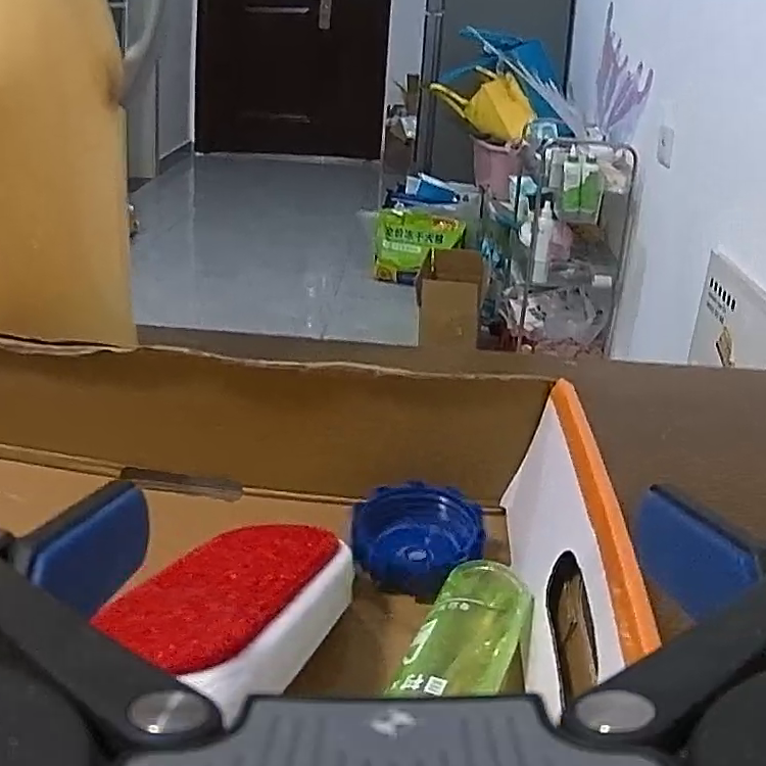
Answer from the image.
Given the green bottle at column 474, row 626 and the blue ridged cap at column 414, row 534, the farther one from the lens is the blue ridged cap.
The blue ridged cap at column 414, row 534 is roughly 0.053 metres across.
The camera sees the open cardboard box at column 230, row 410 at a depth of 0.317 metres.
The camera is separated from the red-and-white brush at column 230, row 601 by 0.197 metres.
